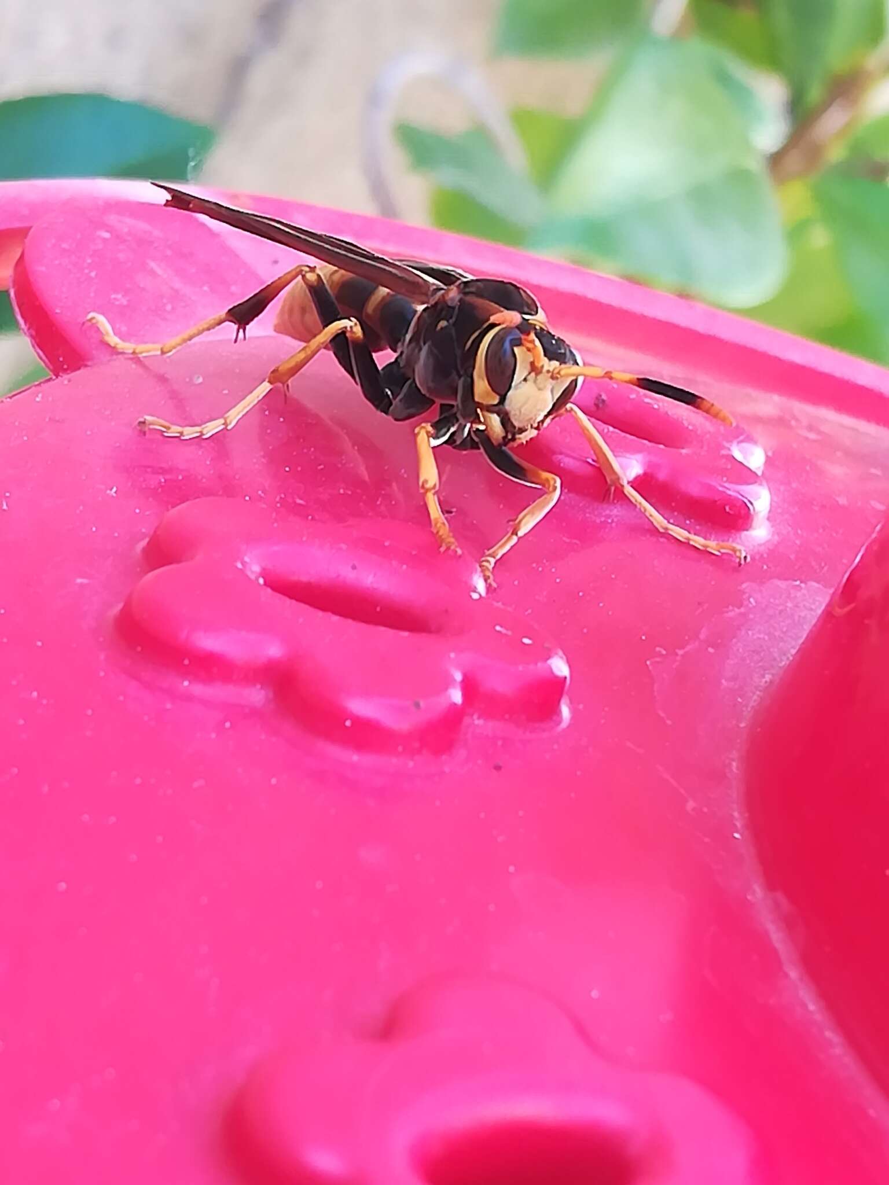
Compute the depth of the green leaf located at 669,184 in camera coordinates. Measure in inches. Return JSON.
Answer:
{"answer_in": 8.1}
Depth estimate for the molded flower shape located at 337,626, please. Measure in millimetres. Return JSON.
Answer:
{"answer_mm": 95}
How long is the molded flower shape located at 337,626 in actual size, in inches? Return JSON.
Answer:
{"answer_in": 0.8}
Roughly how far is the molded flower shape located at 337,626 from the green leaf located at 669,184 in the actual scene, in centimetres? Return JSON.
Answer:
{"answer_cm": 12.2}
